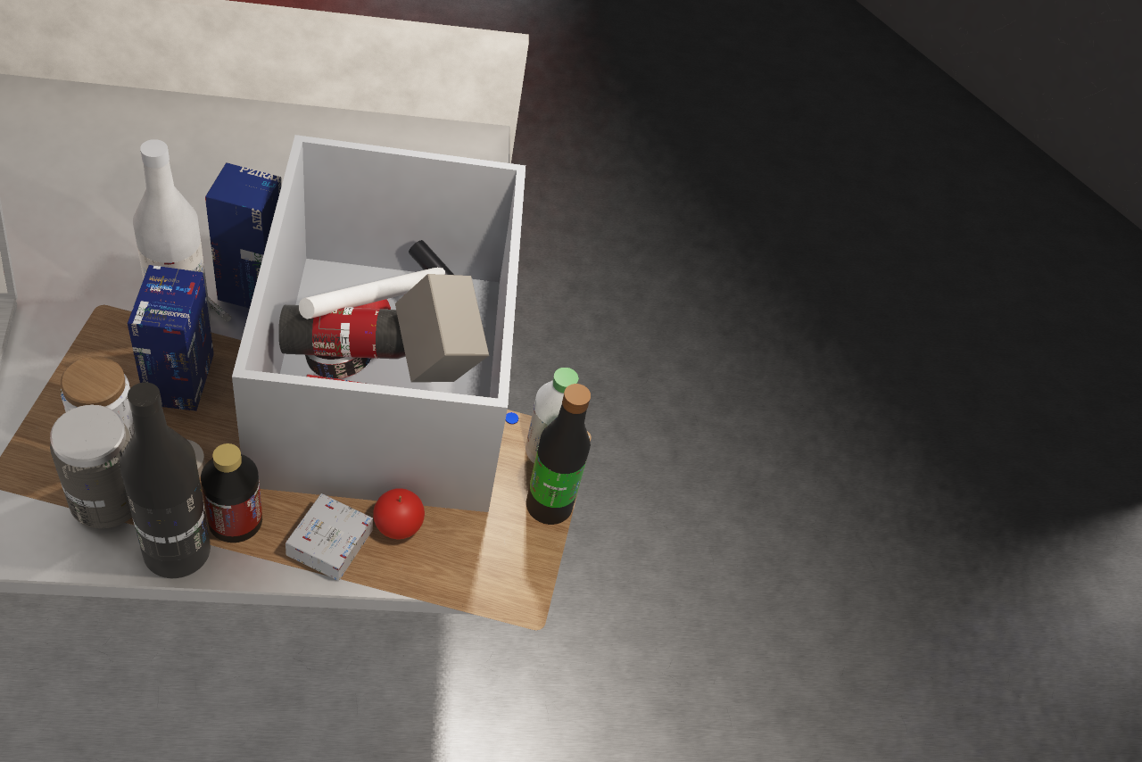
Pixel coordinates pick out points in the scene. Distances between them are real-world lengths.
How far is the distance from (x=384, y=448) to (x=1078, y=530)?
5.647 feet

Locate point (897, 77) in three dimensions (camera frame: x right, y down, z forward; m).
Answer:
(0.938, -0.872, 3.415)

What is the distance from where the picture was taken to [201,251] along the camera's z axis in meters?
1.50

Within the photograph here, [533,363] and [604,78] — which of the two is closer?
[533,363]

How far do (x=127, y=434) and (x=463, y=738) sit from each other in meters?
0.94

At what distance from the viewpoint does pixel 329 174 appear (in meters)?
1.57

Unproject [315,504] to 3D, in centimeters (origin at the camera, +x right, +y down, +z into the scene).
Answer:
(-30.6, 14.8, 142.3)

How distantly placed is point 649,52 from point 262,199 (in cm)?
203.5

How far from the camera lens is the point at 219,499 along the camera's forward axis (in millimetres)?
1335

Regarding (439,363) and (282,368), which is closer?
(439,363)

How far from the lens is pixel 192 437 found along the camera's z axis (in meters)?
1.49

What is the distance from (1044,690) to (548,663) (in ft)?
3.12

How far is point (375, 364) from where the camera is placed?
5.251 ft

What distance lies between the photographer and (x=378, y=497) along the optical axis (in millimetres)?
1468

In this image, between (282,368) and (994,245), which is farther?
(994,245)

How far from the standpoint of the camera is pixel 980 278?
2.94m

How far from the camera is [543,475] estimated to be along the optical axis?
1.42 meters
